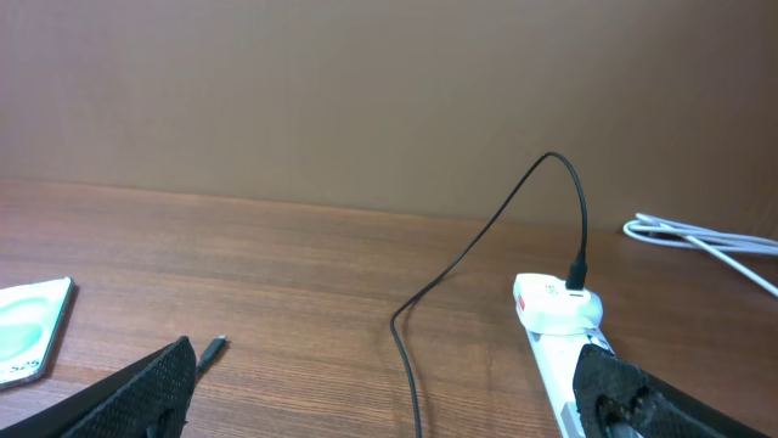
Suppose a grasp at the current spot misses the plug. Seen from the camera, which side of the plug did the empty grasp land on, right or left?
Right

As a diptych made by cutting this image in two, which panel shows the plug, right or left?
Left

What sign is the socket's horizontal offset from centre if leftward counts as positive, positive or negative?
Negative

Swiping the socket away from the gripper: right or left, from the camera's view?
Right

